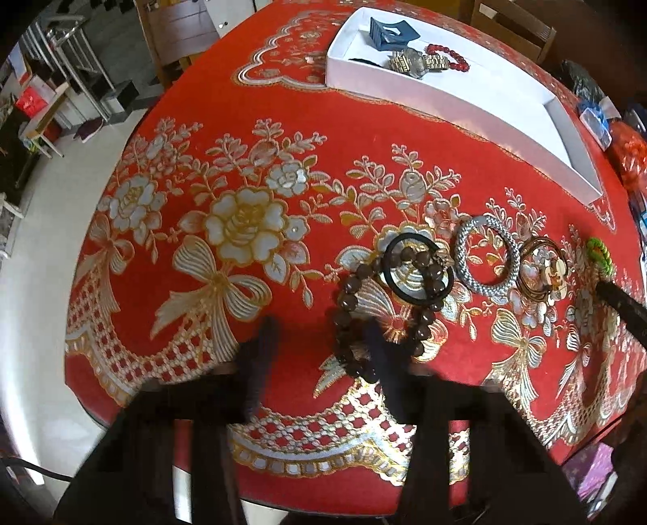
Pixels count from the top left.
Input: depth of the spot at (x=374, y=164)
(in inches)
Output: Around 6.2 inches
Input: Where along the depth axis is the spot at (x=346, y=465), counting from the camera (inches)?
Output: Around 4.2 inches
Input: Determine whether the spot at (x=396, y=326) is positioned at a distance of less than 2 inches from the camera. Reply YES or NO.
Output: NO
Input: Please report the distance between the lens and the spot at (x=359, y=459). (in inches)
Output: Around 4.3 inches
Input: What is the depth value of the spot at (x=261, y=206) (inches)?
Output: Around 5.8 inches
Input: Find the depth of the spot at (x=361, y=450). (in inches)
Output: Around 4.3 inches
